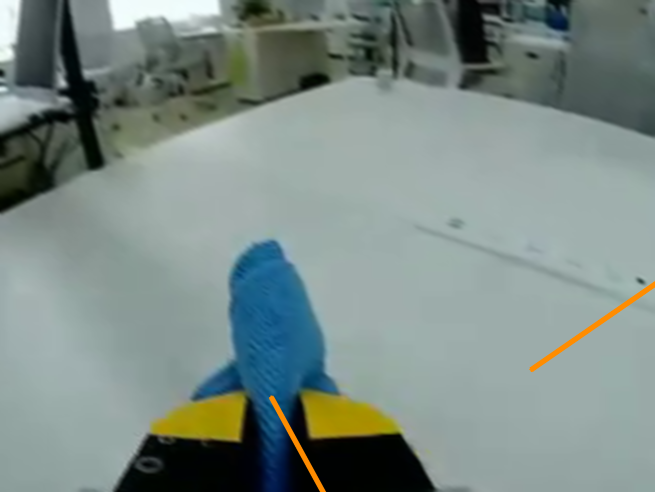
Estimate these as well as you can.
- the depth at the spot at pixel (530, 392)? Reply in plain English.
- In this image, the depth of the spot at pixel (530, 392) is roughly 22.6 centimetres.
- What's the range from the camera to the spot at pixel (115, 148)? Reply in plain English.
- The spot at pixel (115, 148) lies at roughly 283.3 centimetres from the camera.
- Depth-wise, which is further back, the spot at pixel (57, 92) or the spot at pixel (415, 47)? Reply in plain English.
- Measured from the camera, the farther of the spot at pixel (57, 92) and the spot at pixel (415, 47) is the spot at pixel (415, 47).
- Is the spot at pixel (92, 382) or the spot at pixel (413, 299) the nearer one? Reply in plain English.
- In the depth comparison of the spot at pixel (92, 382) and the spot at pixel (413, 299), the closer one is the spot at pixel (92, 382).
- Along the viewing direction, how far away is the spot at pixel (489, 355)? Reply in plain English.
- Along the camera's viewing axis, the spot at pixel (489, 355) is 25.5 centimetres out.
